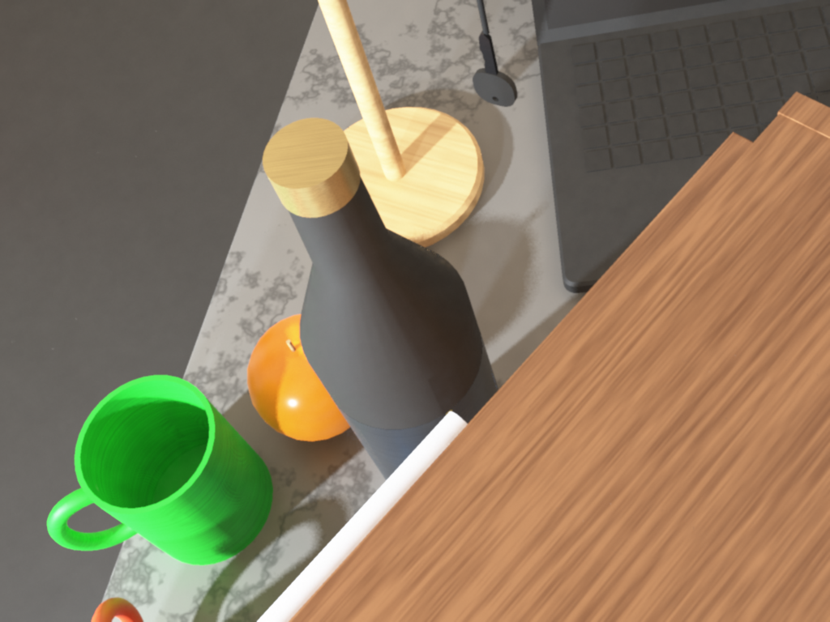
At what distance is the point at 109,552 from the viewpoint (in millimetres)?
1368

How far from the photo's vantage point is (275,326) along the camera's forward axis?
0.60 meters

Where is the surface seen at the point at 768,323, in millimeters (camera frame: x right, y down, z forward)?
(94, 3, 272)

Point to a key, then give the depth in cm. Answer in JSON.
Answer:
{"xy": [493, 79], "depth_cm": 55.6}

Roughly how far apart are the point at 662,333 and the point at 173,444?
416mm

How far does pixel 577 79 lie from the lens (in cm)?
71.0

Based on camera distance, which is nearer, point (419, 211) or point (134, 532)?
point (134, 532)

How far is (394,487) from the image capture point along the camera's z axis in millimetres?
351

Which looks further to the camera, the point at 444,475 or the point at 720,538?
the point at 444,475

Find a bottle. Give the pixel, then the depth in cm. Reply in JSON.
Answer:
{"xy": [375, 303], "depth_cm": 39.7}

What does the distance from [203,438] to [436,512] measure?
39.2cm

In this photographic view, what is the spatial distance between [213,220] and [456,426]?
131.2cm

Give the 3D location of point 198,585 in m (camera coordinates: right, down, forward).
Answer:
(-0.127, 0.161, 0.599)

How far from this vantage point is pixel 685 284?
0.927 feet

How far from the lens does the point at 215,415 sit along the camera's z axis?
54.7cm

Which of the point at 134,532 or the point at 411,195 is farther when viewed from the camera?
the point at 411,195

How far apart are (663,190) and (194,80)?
1290mm

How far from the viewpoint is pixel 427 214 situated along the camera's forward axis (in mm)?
679

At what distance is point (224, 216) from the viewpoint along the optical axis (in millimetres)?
1613
